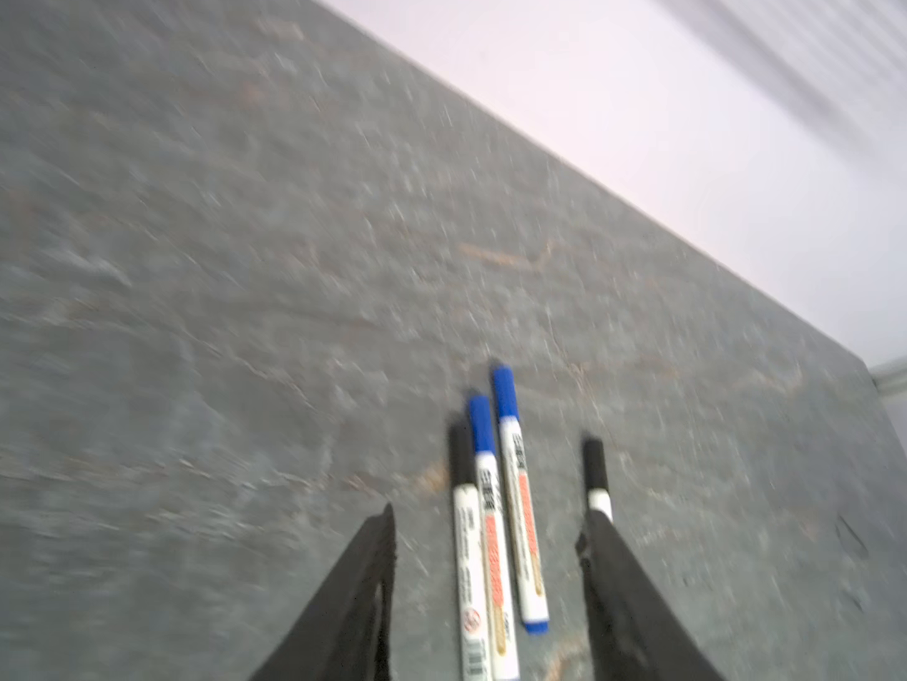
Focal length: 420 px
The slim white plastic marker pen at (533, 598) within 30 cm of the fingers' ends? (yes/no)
Yes
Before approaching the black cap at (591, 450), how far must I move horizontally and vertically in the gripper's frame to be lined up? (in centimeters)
right: 8.4, then down: 13.5
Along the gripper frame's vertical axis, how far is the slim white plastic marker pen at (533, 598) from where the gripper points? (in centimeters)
down: 14.7
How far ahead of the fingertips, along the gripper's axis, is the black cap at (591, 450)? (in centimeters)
16.0
